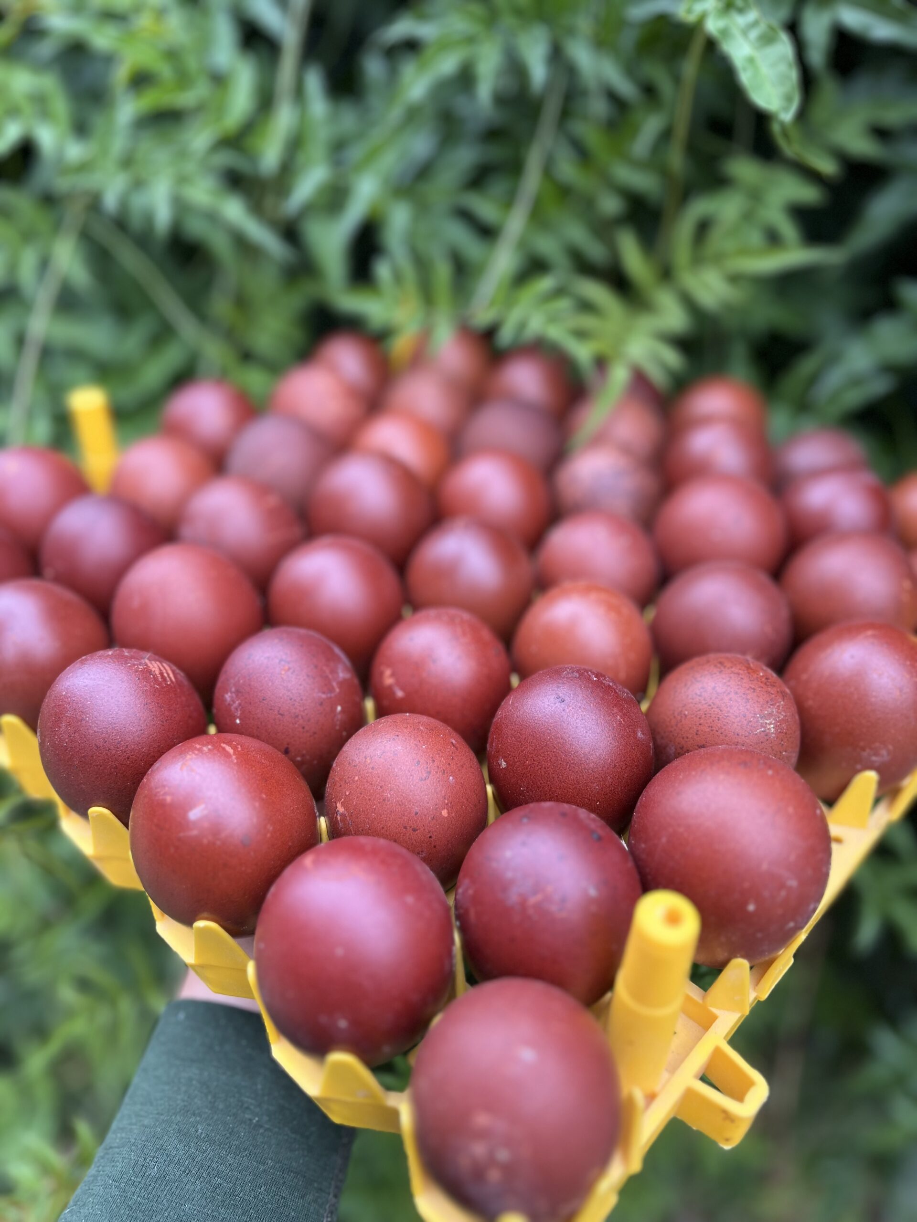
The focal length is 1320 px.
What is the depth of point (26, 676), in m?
0.385
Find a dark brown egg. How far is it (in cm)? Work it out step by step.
Position in the image: (355, 948)
Endpoints: (345, 1051), (365, 836)
Span in the image = √((365 - 345)² + (1051 - 836)²) = 216 px
Physical span ≈ 4.9 cm
Distance from the camera = focal length × physical span / span in the image = 1320 × 4.9 / 216 = 29.9 cm
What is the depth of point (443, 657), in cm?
37.6
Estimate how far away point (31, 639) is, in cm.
38.7
